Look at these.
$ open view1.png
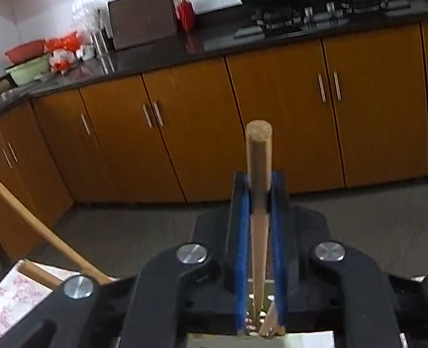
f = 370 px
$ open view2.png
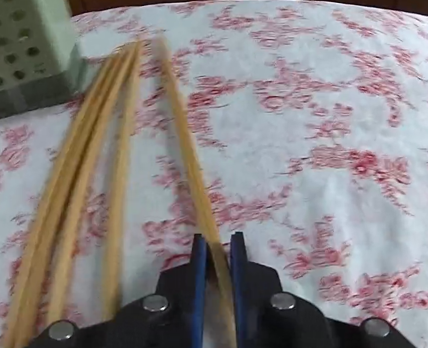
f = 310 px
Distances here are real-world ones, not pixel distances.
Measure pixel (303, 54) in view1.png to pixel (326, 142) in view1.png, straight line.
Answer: Just about 0.37 m.
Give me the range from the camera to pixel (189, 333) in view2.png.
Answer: 0.07 m from the camera.
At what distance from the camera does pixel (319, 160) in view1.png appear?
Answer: Maybe 1.47 m.
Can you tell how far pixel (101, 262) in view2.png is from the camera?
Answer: That's 0.13 m.
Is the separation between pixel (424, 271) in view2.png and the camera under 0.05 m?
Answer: nope
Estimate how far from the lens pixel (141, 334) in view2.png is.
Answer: Close to 0.07 m.
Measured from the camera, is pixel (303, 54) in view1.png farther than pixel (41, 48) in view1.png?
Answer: nope
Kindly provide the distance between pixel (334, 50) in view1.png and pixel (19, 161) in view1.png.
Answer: approx 1.57 m
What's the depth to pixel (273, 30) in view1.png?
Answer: 1.33 m from the camera.
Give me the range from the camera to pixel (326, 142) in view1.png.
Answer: Close to 1.41 m.
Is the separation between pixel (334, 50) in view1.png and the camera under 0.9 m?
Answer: nope
